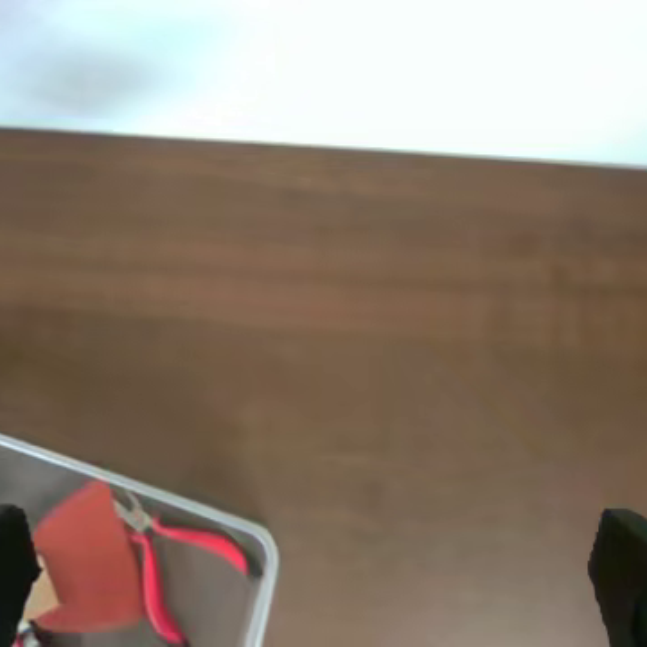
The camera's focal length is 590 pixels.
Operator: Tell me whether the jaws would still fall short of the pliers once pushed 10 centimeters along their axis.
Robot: yes
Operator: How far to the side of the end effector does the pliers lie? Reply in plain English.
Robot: Estimate: 11.4 centimeters to the left.
